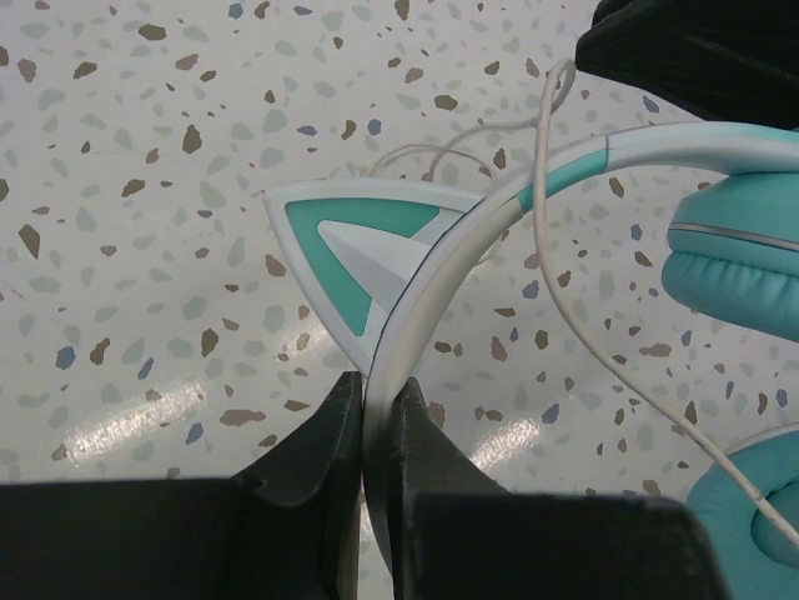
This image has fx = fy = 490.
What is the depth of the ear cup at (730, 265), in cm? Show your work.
Actual size ≈ 3.6 cm
Edges: (730, 178), (730, 321)
Apparent size = 321 − 178 = 143 px
Distance = focal length × actual size / apparent size = 490 × 3.6 / 143 = 12.3 cm
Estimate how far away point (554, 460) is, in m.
0.38
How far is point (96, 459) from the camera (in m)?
0.33
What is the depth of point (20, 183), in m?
0.36
